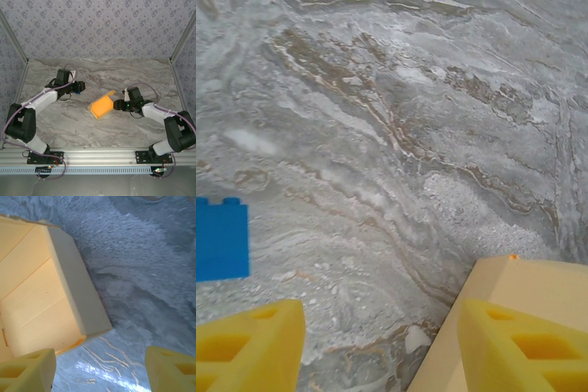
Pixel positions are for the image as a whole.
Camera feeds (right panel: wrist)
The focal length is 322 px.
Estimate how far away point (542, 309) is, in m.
0.203
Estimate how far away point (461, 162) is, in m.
0.290
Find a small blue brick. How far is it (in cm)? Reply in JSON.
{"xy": [214, 240], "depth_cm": 16.1}
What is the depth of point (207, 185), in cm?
19.4
